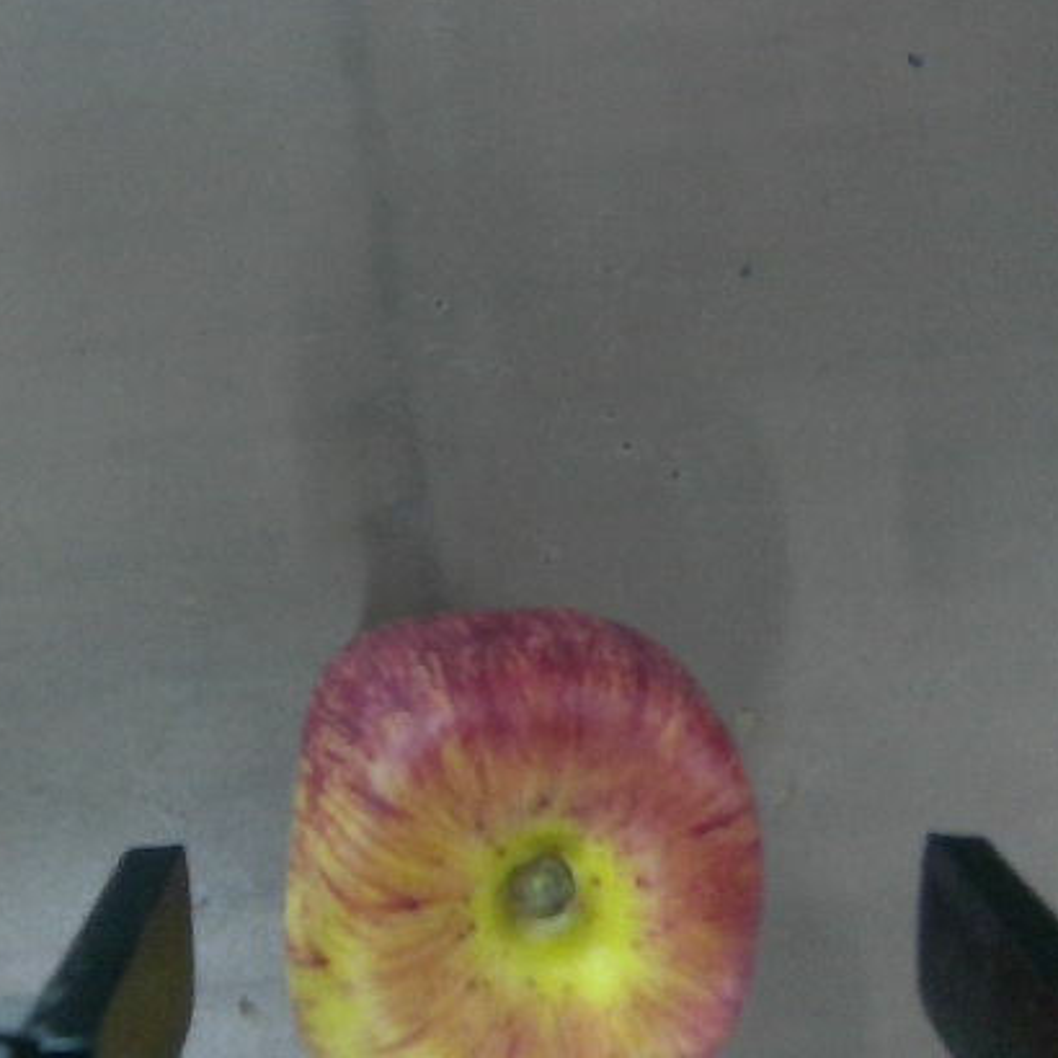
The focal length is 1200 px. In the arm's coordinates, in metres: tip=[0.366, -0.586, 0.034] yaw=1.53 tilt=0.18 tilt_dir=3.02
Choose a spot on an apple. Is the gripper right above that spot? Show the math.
Apple: pixel (525, 865)
Going straight down, the gripper lands at: (548, 873)
Gap right in the image ≈ -0.004 m
Gap up in the image ≈ 0.006 m
Image right, in the arm's axes = (cos(yaw), sin(yaw)) = (cos(1.53), sin(1.53)) = (0.041, 0.999)
Image up, in the arm's axes = (-sin(yaw), cos(yaw)) = (-0.999, 0.041)
Move = gap right × image right + gap up × image up = -0.004 × (0.041, 0.999) + 0.006 × (-0.999, 0.041) = (-0.006, -0.004) m
New position = tip + move = (0.366, -0.586) + (-0.006, -0.004) = (0.360, -0.590) m
Length of the move = √((-0.006)² + (-0.004)²) = 0.007 m
Lined up (within 0.02 m)? 0.007 < 0.02, so yes
